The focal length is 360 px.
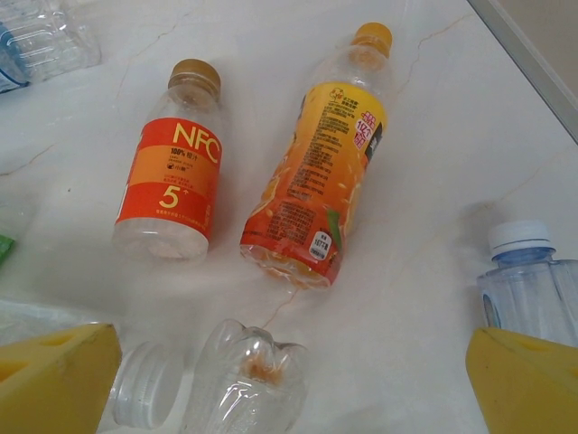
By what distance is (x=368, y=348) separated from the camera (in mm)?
227

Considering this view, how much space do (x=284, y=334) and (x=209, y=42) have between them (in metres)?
0.276

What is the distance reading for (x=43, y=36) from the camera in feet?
0.993

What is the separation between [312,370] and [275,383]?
0.042 m

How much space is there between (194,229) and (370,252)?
0.122 meters

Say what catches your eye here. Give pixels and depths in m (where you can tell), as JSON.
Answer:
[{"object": "clear bottle", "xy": [247, 381]}, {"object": "NFC bottle", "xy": [172, 184], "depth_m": 0.214}]

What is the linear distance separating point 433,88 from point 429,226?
0.421ft

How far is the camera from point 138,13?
0.363 metres

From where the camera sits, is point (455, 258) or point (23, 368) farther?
point (455, 258)

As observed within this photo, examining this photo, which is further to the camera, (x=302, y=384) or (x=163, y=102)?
(x=163, y=102)

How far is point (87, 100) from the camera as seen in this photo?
12.70 inches

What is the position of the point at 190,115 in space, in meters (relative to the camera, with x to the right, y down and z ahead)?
(-0.069, -0.072, 0.250)

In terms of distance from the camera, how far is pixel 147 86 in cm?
32.4

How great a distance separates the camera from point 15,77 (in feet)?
1.027

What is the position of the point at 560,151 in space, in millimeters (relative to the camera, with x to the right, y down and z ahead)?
(211, -51, 271)

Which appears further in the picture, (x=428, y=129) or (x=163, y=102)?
(x=428, y=129)

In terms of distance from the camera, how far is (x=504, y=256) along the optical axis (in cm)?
21.1

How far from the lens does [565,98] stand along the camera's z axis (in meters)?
0.340
